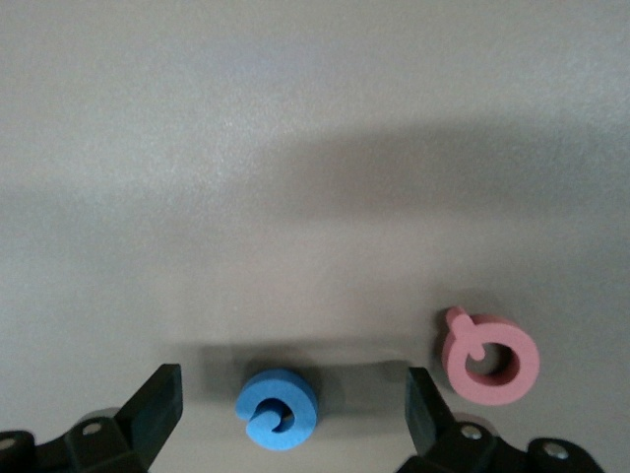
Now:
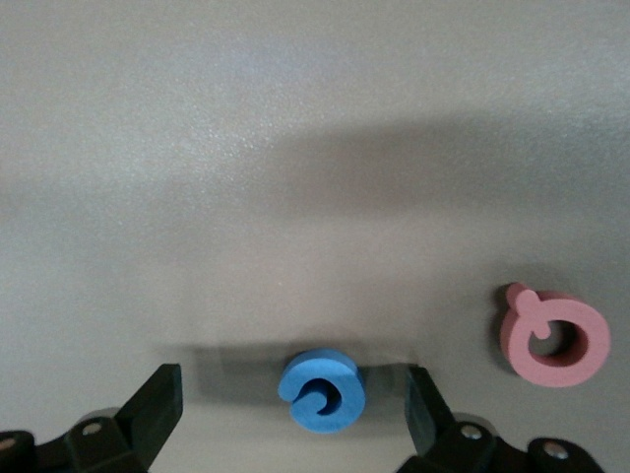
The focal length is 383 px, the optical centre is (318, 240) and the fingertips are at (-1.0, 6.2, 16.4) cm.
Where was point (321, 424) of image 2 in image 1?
[277, 441]
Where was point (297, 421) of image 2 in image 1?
[254, 439]
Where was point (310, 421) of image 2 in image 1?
[266, 438]
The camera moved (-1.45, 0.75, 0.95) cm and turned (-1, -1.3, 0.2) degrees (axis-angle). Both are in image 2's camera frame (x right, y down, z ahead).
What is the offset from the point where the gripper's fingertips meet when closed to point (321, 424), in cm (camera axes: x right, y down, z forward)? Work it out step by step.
Same point in image 1: (277, 441)
Lens distortion: small
Without the rotation = (277, 441) rotated by (1, 1.3, -0.2) degrees = (287, 432)
Shift in x = 287 − 321 = -34 px
Pixels from centre = 287 − 318 = -31 px
Depth = (focal length × move right − pixels from centre × move ahead) / shift = (383 × (-1.45) − (-31) × 0.95) / (-34) = (-555.35 − (-29.45)) / (-34) = -525.9 / (-34) = 15.5 cm
Right of the camera = (x − centre x) × depth / focal length = (321 − 318) × 15.5 / 383 = 0.1 cm
Down from the camera = (y − centre y) × depth / focal length = (424 − 240) × 15.5 / 383 = 7.4 cm
From the fingertips = (right, down, depth) − fingertips = (0.1, 7.4, 15.5) − (-1.0, 6.2, 16.4) = (1.1, 1.2, -0.9) cm
Would closing now pinch that exact spot? maybe
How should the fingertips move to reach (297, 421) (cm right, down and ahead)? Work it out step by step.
Same point in image 1: (254, 439)
Lens distortion: small
Without the rotation = (254, 439) rotated by (1, 1.3, -0.2) degrees = (264, 430)
Shift in x = 264 − 297 = -33 px
Pixels from centre = 264 − 318 = -54 px
Depth = (focal length × move right − pixels from centre × move ahead) / shift = (383 × (-1.45) − (-54) × 0.95) / (-33) = (-555.35 − (-51.3)) / (-33) = -504.05 / (-33) = 15.3 cm
Right of the camera = (x − centre x) × depth / focal length = (297 − 318) × 15.3 / 383 = -0.8 cm
Down from the camera = (y − centre y) × depth / focal length = (421 − 240) × 15.3 / 383 = 7.2 cm
From the fingertips = (right, down, depth) − fingertips = (-0.8, 7.2, 15.3) − (-1.0, 6.2, 16.4) = (0.2, 1.0, -1.1) cm
Would closing now pinch that exact spot? yes
